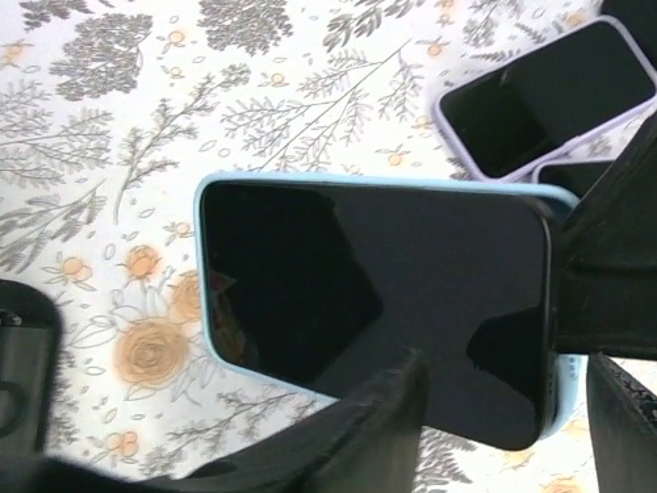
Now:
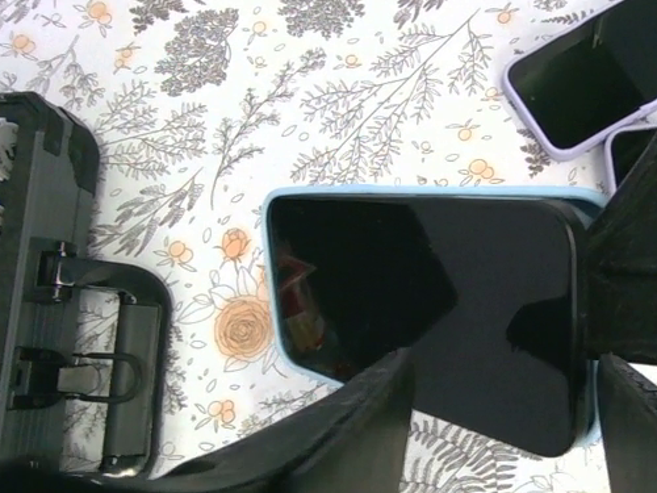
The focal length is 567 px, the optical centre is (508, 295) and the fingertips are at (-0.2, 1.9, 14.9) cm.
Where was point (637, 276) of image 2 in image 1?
[607, 273]
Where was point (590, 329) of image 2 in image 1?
[559, 323]
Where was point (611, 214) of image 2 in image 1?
[583, 213]
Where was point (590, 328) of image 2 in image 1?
[559, 322]
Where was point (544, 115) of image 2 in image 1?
[475, 144]
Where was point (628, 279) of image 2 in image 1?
[597, 275]
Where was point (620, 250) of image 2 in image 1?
[590, 247]
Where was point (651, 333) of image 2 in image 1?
[617, 327]
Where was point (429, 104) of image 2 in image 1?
[358, 128]
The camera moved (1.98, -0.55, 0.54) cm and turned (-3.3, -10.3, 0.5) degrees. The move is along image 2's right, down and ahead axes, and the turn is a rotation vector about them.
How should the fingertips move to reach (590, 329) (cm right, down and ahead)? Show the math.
Match in image 1: (559, 323)
Lens distortion: small
With the camera's turn undone = (559, 323) rotated by (3.3, 10.3, -0.5) degrees = (665, 290)
Disparity in x = 665 - 590 = 75 px
Pixels from centre = 665 - 508 = 157 px
Depth = (focal length * move right - pixels from centre * move ahead) / disparity = (567 * 1.98 - 157 * 0.54) / 75 = (1122.66 - 84.78) / 75 = 1037.88 / 75 = 13.8 cm
Right of the camera = (x - centre x) * depth / focal length = (590 - 508) * 13.8 / 567 = 2.0 cm
Down from the camera = (y - centre y) * depth / focal length = (329 - 295) * 13.8 / 567 = 0.8 cm
From the fingertips = (right, down, depth) - fingertips = (2.0, 0.8, 13.8) - (-0.2, 1.9, 14.9) = (2.2, -1.1, -1.1) cm
If I closed now, would that point be between the fingertips? maybe
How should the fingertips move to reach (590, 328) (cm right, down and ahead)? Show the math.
Match in image 1: (559, 322)
Lens distortion: small
With the camera's turn undone = (559, 322) rotated by (3.3, 10.3, -0.5) degrees = (665, 289)
Disparity in x = 665 - 590 = 75 px
Pixels from centre = 665 - 508 = 157 px
Depth = (focal length * move right - pixels from centre * move ahead) / disparity = (567 * 1.98 - 157 * 0.54) / 75 = (1122.66 - 84.78) / 75 = 1037.88 / 75 = 13.8 cm
Right of the camera = (x - centre x) * depth / focal length = (590 - 508) * 13.8 / 567 = 2.0 cm
Down from the camera = (y - centre y) * depth / focal length = (328 - 295) * 13.8 / 567 = 0.8 cm
From the fingertips = (right, down, depth) - fingertips = (2.0, 0.8, 13.8) - (-0.2, 1.9, 14.9) = (2.2, -1.1, -1.1) cm
If I closed now, would that point be between the fingertips? maybe
